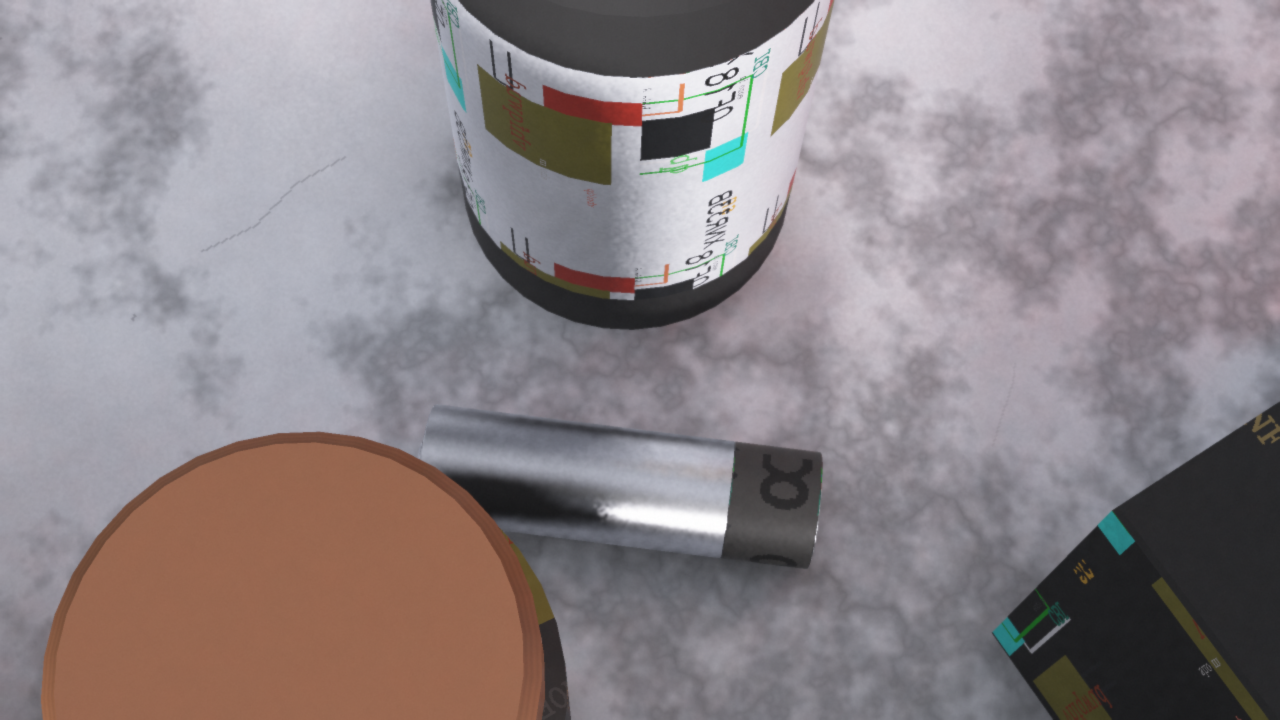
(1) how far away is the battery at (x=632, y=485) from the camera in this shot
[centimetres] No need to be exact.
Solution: 30 centimetres
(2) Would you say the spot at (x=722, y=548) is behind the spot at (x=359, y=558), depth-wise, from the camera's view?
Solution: yes
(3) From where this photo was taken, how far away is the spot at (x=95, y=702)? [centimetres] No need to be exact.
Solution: 19 centimetres
